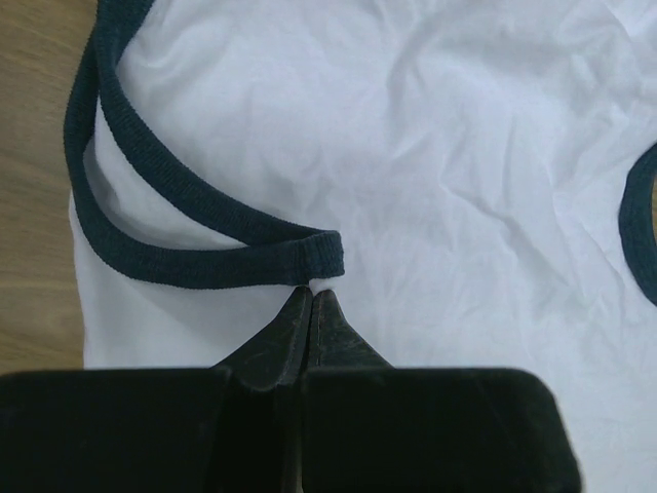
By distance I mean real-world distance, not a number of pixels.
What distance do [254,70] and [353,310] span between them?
0.116 metres

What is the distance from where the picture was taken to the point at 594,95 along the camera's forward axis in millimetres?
213

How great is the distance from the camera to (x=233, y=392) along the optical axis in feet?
0.129

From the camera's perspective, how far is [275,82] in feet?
0.550

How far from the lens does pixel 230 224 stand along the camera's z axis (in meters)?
0.168

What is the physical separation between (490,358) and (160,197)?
0.187 metres

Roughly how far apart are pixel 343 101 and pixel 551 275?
5.88 inches

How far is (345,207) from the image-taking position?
0.186 m

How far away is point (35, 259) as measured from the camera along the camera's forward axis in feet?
0.502

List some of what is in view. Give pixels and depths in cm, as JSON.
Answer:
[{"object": "navy edging", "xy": [195, 262], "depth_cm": 16.2}]

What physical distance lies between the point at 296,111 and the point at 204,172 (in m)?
0.047

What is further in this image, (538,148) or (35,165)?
(538,148)

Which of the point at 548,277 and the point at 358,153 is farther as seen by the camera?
the point at 548,277

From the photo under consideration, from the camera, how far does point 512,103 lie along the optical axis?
0.202 metres

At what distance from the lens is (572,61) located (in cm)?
20.5

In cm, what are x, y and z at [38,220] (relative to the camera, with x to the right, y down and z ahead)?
(-11.1, -1.2, 15.1)

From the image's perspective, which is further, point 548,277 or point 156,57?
point 548,277

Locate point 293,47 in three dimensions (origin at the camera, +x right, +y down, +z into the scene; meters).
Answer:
(-0.016, -0.086, 0.167)
